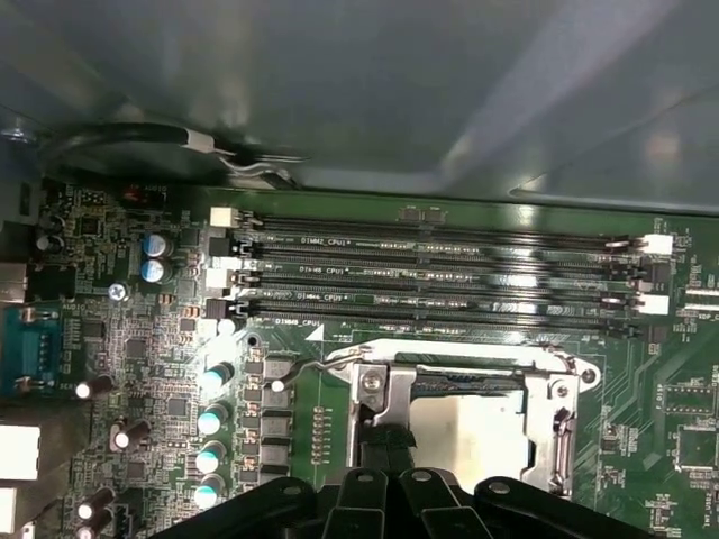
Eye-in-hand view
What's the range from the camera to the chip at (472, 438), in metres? 0.162
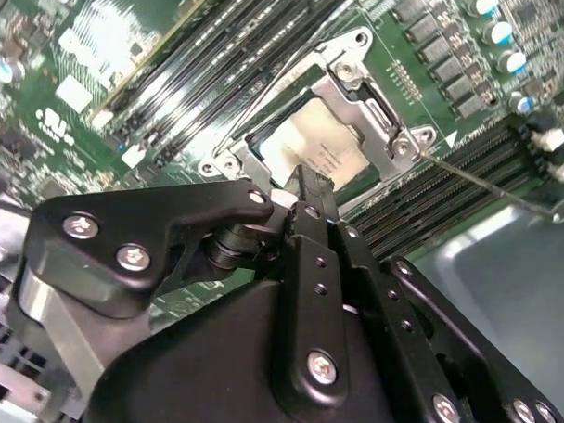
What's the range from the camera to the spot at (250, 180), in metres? 0.189
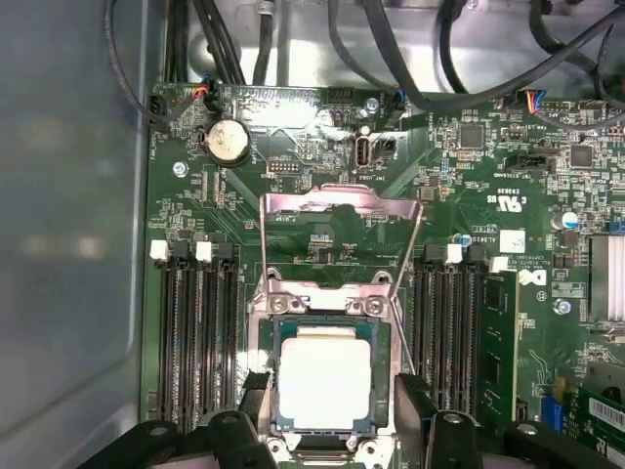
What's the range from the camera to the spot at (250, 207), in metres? 0.194
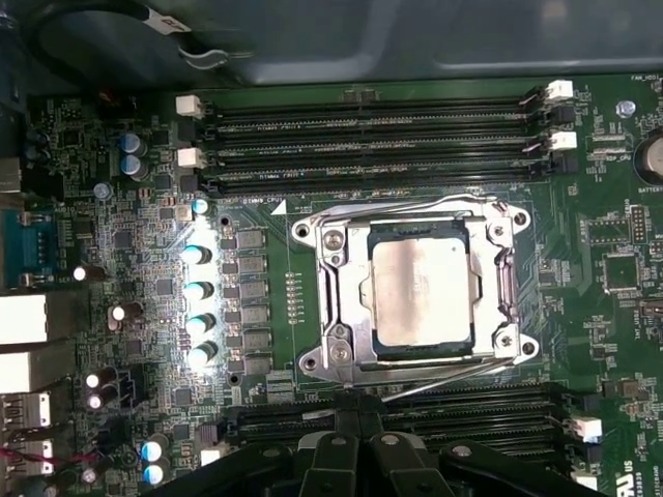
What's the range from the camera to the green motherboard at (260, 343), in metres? 0.168
